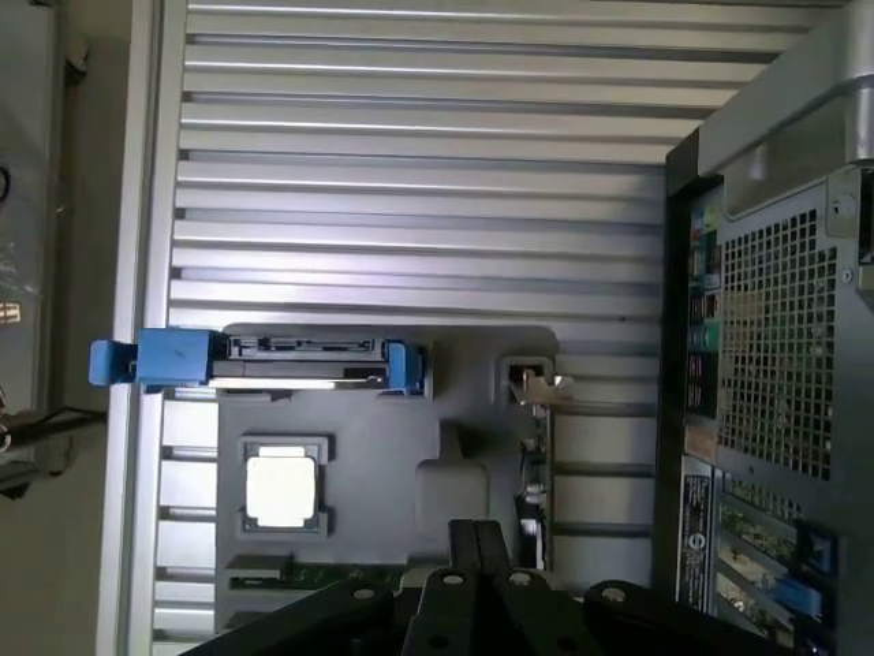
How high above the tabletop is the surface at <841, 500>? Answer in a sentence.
Relative to the tabletop, the height of the surface at <841, 500> is 146mm.

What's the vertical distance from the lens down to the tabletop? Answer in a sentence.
The lens's height over the tabletop is 352mm.

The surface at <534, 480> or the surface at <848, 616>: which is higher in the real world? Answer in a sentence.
The one that's higher is the surface at <848, 616>.

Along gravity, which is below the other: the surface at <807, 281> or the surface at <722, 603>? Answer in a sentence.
The one that's lower is the surface at <722, 603>.

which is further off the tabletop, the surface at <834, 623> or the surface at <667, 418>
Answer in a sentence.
Of the surface at <834, 623> and the surface at <667, 418>, the surface at <834, 623> is higher.

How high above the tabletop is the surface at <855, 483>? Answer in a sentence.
Measured up from the tabletop, the surface at <855, 483> is at 153mm.

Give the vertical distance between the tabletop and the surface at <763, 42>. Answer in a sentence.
Measured up from the tabletop, the surface at <763, 42> is at 0mm.

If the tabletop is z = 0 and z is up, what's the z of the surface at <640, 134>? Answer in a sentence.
Measured up from the tabletop, the surface at <640, 134> is at 0mm.

